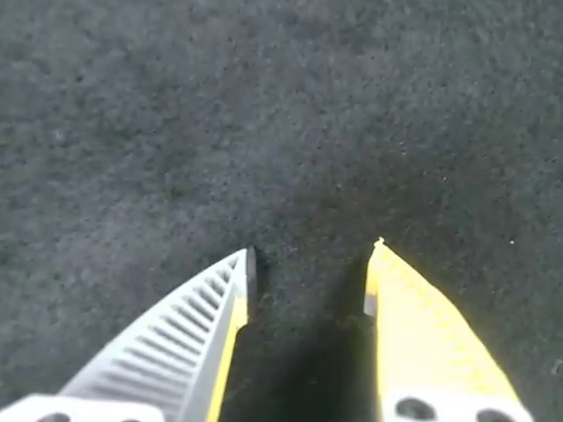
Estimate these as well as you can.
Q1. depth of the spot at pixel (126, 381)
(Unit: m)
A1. 0.081

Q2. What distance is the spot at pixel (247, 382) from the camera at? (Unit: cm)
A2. 12.6

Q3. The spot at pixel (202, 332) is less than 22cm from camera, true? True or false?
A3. True

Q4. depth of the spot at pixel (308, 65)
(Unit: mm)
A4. 119

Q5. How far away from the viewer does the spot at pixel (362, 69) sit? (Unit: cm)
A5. 12.2

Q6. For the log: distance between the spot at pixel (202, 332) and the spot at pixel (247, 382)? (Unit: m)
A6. 0.040

